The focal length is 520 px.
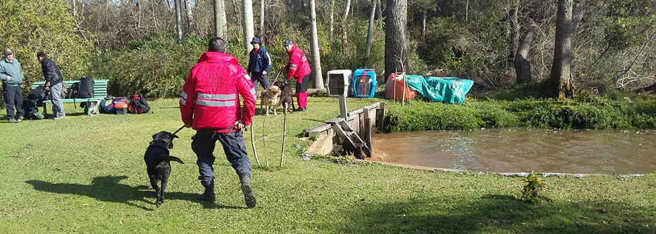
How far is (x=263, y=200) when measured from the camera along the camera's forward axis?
559cm

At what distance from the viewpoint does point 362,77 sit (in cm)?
1591

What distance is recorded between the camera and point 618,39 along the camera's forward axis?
1853cm

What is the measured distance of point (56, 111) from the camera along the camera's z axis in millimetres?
12375

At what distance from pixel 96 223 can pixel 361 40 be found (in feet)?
64.8

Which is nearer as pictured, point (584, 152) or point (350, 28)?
point (584, 152)

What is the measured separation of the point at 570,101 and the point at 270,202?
11834mm

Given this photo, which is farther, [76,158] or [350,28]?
[350,28]

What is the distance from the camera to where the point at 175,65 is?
16328 mm

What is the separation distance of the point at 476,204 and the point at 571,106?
10.2 metres

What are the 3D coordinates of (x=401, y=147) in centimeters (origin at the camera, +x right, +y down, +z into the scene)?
(165, 69, 1175)

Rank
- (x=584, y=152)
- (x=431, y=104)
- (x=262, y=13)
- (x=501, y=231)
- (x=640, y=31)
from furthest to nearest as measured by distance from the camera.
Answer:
(x=262, y=13), (x=640, y=31), (x=431, y=104), (x=584, y=152), (x=501, y=231)

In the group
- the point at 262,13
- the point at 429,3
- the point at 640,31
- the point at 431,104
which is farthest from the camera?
the point at 429,3

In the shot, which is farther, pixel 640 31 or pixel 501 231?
pixel 640 31

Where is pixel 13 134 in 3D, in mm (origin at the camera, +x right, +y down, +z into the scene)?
(-6214, 337, 10273)

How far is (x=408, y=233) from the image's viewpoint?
4520 mm

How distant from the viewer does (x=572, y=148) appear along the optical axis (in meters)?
11.4

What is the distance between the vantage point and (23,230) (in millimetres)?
4652

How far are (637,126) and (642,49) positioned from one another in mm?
4007

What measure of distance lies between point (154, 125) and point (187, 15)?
1478cm

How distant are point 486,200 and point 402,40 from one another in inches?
500

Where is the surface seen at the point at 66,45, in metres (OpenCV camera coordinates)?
(-7.87, -2.17, 15.67)

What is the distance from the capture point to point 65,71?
51.7 ft
